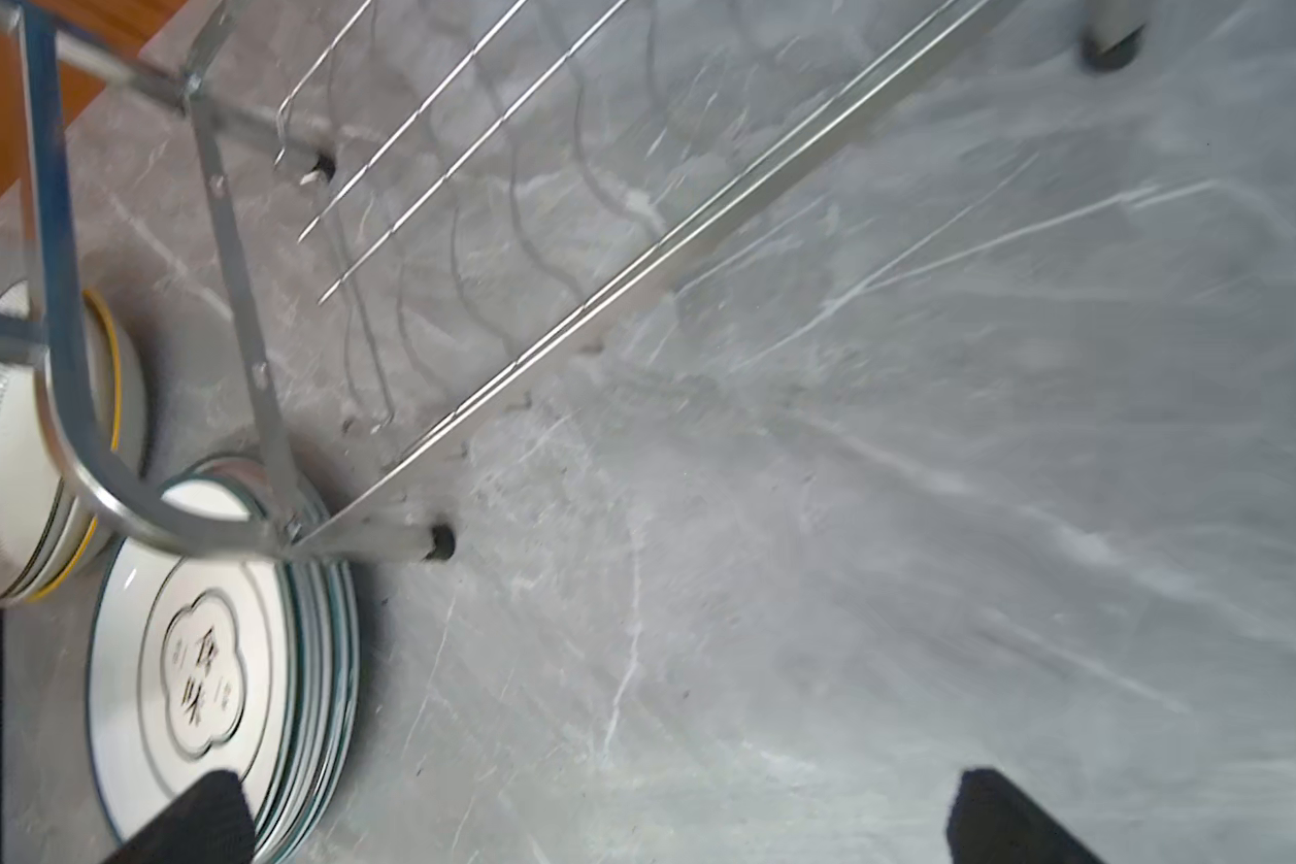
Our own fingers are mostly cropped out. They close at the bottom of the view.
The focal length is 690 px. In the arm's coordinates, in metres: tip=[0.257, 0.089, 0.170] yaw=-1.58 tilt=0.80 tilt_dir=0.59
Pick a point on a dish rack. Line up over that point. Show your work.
Dish rack: pixel (555, 27)
Where the gripper would land: (861, 657)
Error right in the picture ≈ -0.129 m
Error up in the picture ≈ 0.266 m
Picture right, in the arm's axes = (cos(yaw), sin(yaw)) = (cos(-1.58), sin(-1.58)) = (-0.009, -1.000)
Picture up, in the arm's axes = (-sin(yaw), cos(yaw)) = (1.000, -0.009)
Move = error right × picture right + error up × picture up = -0.129 × (-0.009, -1.000) + 0.266 × (1.000, -0.009) = (0.267, 0.127) m
Target = tip + move = (0.257, 0.089) + (0.267, 0.127) = (0.524, 0.216) m
Distance to move = √(0.267² + 0.127²) = 0.296 m
Lined up already (within 0.02 m)? 0.296 ≥ 0.02, so no
